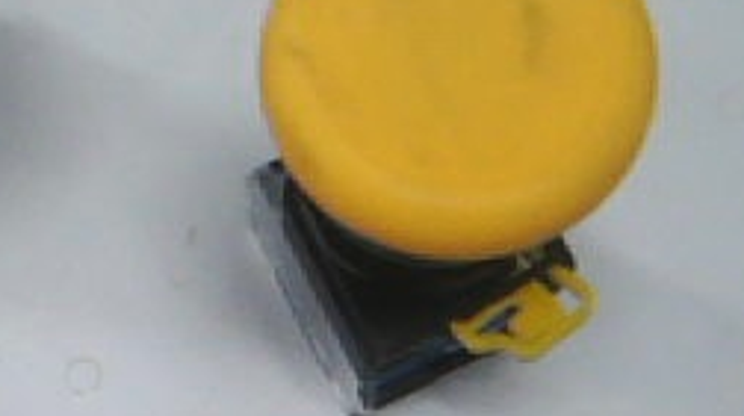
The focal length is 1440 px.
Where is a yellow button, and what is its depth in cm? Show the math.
Location: (456, 36)
Edge pixels: (261, 70), (656, 70)
Span in the image = 656 - 261 = 395 px
Real span ~ 3.8 cm
Distance = focal length * real span / span in the image = 1440 * 3.8 / 395 = 13.9 cm
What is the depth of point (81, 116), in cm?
21.5
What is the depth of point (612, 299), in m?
0.21
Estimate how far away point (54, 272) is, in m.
0.21
